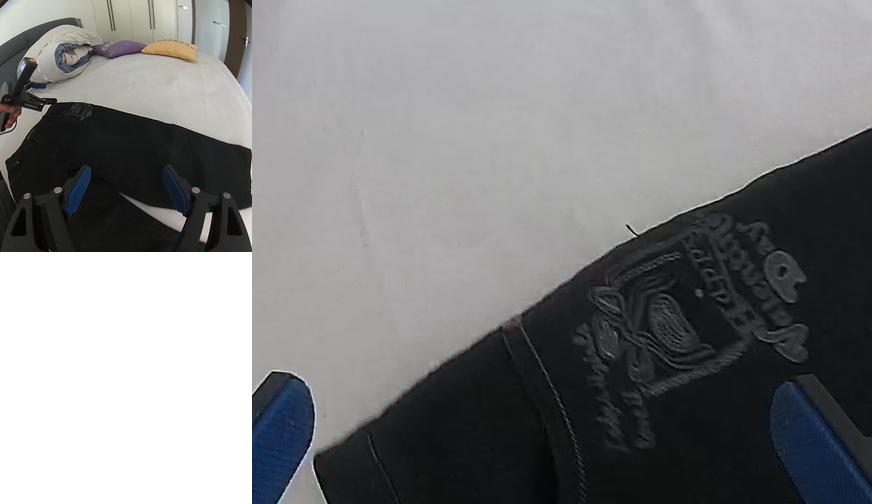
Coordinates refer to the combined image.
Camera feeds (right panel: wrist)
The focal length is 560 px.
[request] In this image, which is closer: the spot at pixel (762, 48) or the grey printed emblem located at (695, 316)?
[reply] The grey printed emblem located at (695, 316).
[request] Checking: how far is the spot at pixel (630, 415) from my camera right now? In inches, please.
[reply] 8.4in.
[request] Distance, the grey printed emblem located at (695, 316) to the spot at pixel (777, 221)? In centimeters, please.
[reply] 5.8cm.
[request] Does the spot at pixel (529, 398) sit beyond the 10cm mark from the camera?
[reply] Yes.
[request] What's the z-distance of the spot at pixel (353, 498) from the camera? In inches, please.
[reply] 8.8in.
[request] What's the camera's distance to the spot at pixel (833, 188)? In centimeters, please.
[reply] 23.5cm.
